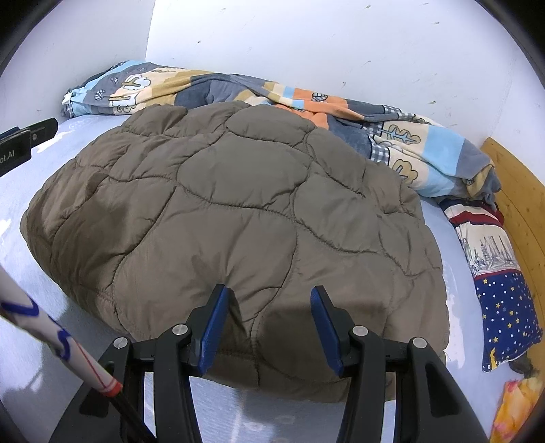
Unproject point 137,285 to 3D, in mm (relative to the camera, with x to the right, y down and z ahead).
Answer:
(-81, 31, 108)

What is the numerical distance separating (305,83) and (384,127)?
0.470 m

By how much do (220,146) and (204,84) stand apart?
0.447 metres

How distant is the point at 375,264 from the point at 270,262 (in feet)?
0.301

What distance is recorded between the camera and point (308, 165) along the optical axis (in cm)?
19.3

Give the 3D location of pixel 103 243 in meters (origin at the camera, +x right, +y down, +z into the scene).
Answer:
(-0.116, 0.005, 0.114)

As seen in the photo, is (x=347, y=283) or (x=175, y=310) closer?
(x=175, y=310)

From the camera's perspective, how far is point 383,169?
0.257 m

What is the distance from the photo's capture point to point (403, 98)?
651 mm

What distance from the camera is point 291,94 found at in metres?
0.514

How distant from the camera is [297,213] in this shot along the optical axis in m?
0.156

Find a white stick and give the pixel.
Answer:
[51, 337]

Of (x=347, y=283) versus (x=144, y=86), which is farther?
(x=144, y=86)

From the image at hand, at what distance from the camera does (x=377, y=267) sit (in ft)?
0.518

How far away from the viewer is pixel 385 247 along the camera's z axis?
0.176m

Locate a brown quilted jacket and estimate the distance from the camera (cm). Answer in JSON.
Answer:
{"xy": [238, 218], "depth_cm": 13.9}

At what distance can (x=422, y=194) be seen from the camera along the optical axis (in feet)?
1.619

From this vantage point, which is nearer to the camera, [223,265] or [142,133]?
[223,265]

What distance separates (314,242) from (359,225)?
0.054 meters

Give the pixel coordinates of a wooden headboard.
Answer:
[518,191]

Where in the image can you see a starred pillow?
(501, 283)
